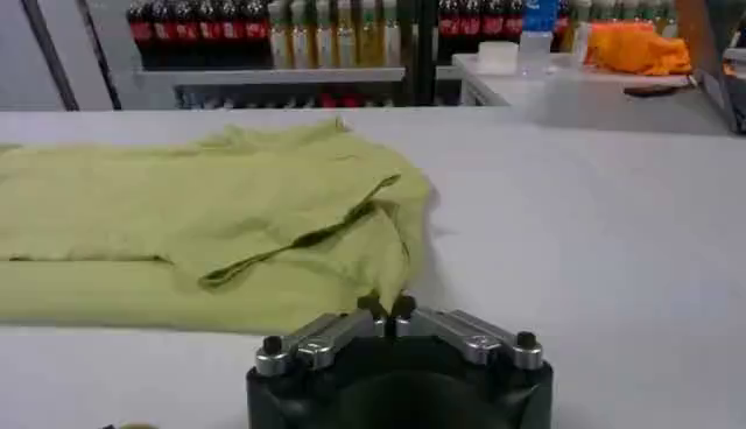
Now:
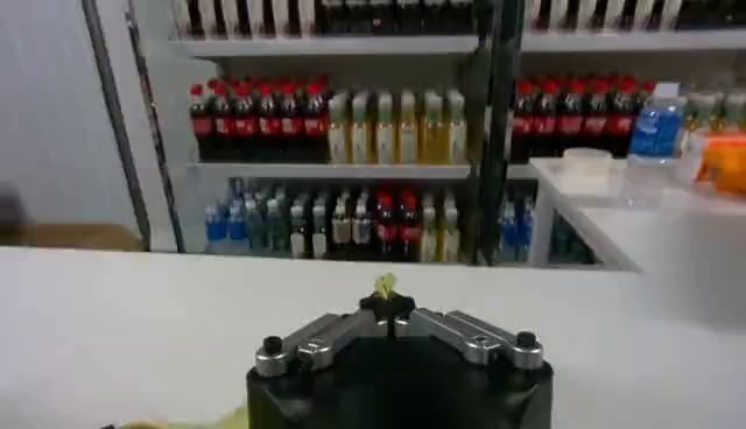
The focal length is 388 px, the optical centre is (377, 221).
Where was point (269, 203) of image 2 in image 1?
[219, 109]
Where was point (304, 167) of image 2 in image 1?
[249, 71]
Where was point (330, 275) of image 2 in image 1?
[268, 116]
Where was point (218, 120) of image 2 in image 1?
[157, 25]
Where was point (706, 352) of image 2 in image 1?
[531, 137]
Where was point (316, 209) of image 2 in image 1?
hidden
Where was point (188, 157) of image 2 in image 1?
[131, 65]
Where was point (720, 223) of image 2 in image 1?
[585, 85]
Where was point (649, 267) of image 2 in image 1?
[518, 106]
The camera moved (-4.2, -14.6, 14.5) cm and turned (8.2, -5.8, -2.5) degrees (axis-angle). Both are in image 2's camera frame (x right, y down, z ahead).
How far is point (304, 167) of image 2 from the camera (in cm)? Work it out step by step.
In image 1: (249, 71)
Lens distortion: small
Without the rotation = (249, 71) rotated by (-8.2, 5.8, 2.5) degrees = (301, 131)
Parallax in y = 131 - 167 = -36 px
Pixels from centre = 131 - 221 = -90 px
Depth = (focal length * move down - pixels from centre * move ahead) / parallax = (388 * (-14.6) - (-90) * 14.5) / (-36) = (-5664.8 - (-1305)) / (-36) = -4359.8 / (-36) = 121.1 cm
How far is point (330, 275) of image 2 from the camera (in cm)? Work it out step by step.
In image 1: (268, 116)
Lens distortion: small
Without the rotation = (268, 116) rotated by (-8.2, 5.8, 2.5) degrees = (315, 172)
Parallax in y = 172 - 275 = -103 px
Pixels from centre = 172 - 221 = -49 px
Depth = (focal length * move down - pixels from centre * move ahead) / parallax = (388 * (-14.6) - (-49) * 14.5) / (-103) = (-5664.8 - (-710.5)) / (-103) = -4954.3 / (-103) = 48.1 cm
